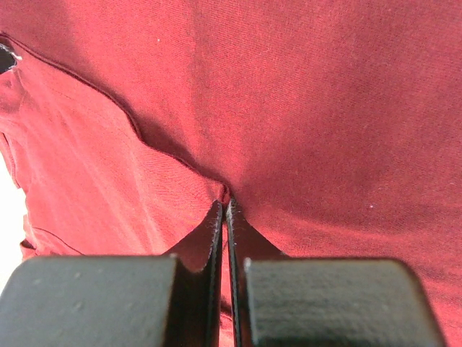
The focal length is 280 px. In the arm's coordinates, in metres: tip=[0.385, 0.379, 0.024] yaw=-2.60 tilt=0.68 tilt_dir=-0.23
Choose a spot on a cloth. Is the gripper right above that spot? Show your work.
Cloth: at (146, 111)
Spot straight below the gripper: (229, 207)
Error right in the picture ≈ -0.050 m
Error up in the picture ≈ 0.047 m
Picture right, in the arm's axes = (cos(yaw), sin(yaw)) = (cos(-2.60), sin(-2.60)) = (-0.857, -0.516)
Picture up, in the arm's axes = (-sin(yaw), cos(yaw)) = (0.516, -0.857)
Move = error right * picture right + error up * picture up = -0.050 * (-0.857, -0.516) + 0.047 * (0.516, -0.857) = (0.067, -0.014) m
New position = tip + move = (0.385, 0.379) + (0.067, -0.014) = (0.452, 0.365) m
Length of the move = sqrt(0.067^2 + (-0.014)^2) = 0.068 m
Lined up (within 0.02 m)? 0.068 >= 0.02, so no
